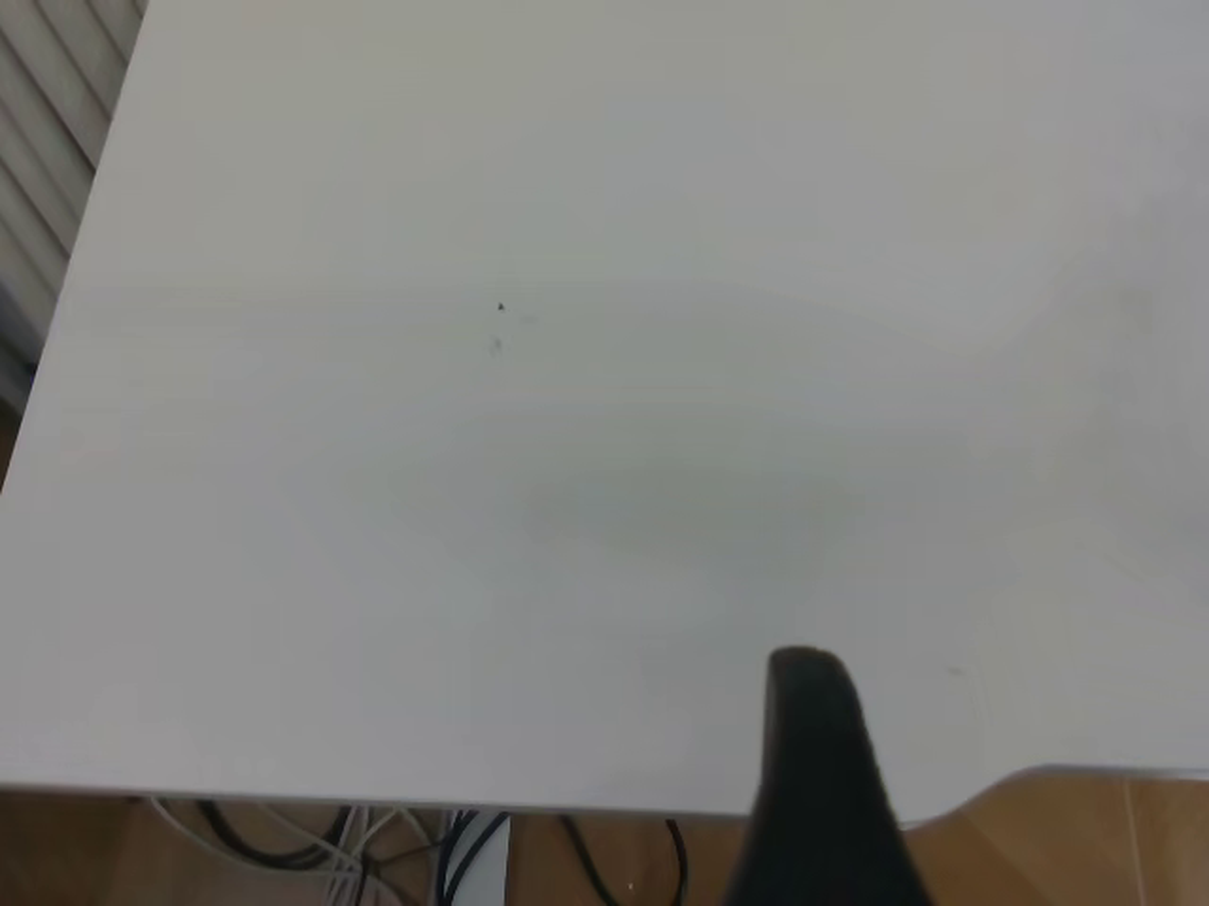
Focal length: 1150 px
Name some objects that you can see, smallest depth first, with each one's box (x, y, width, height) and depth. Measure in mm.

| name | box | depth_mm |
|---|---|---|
| white radiator | [0, 0, 145, 400] | 690 |
| black cable | [196, 800, 155, 70] | 1291 |

